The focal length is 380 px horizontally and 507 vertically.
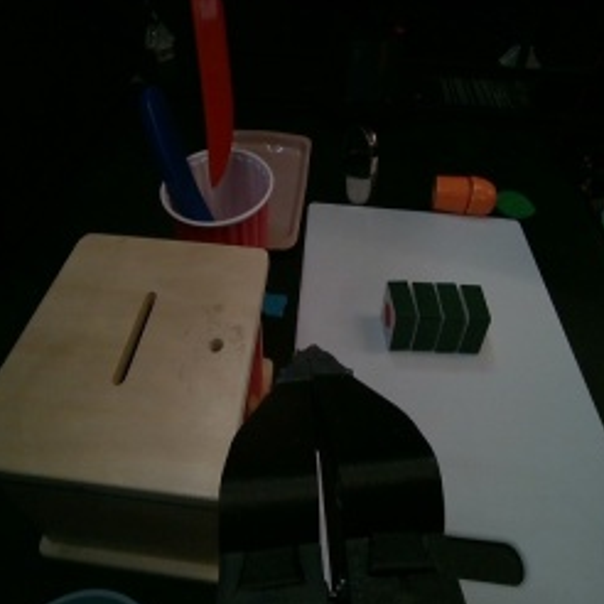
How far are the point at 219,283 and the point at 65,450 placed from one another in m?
0.116

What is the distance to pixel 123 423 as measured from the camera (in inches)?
7.94

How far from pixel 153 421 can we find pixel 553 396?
33.6 cm

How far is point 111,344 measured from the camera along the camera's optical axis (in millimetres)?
230

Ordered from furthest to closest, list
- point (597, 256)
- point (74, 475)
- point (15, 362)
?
point (597, 256), point (15, 362), point (74, 475)

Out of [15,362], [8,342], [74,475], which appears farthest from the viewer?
[8,342]

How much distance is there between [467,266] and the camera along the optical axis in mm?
436

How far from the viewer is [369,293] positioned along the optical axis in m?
0.407

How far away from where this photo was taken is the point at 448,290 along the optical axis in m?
0.357

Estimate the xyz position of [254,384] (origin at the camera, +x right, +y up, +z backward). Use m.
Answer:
(-0.035, -0.045, -0.278)

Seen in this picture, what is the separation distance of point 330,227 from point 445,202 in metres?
0.151

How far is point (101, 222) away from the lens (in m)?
0.478

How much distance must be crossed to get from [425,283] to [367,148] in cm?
17.2

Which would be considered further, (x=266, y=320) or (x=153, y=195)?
(x=153, y=195)

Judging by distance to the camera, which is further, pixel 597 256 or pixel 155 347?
pixel 597 256

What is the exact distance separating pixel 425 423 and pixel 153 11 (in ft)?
2.714

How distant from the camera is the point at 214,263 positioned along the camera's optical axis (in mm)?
272

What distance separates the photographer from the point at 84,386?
21.3cm

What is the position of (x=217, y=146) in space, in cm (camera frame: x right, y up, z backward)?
(-7.7, 10.7, -34.7)

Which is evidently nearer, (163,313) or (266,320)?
(163,313)

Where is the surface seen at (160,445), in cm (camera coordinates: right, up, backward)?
(-7.4, -5.6, -19.6)

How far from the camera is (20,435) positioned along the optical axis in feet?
0.642

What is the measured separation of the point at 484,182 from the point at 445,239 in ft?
0.256
